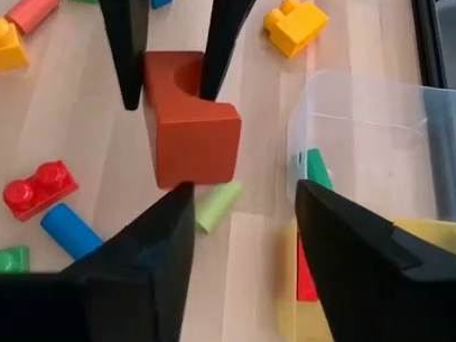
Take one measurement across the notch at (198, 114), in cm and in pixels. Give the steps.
Physical size ≈ 2.9 cm
Endpoints: (155, 120), (237, 110)
Size in pixels = √((237 - 155)² + (120 - 110)²) = 83 px
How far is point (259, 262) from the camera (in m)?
0.374
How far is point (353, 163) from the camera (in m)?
0.425
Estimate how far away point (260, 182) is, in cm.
40.5
